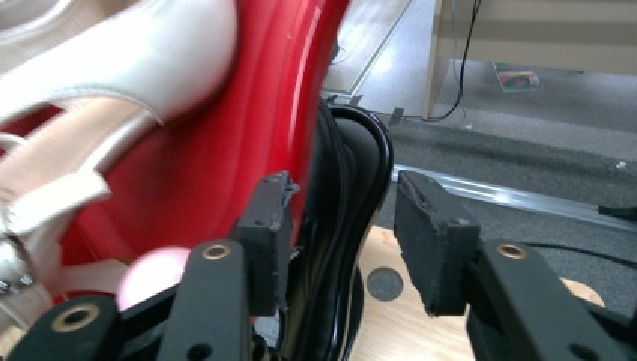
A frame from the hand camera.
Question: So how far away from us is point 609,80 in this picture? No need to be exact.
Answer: 5 feet

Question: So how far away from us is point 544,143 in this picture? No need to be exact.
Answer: 5 feet

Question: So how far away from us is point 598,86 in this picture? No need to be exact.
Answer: 5 feet

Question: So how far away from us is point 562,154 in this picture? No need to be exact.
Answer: 4 feet

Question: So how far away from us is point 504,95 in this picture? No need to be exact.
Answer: 5 feet

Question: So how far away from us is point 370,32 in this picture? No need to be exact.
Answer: 7 feet

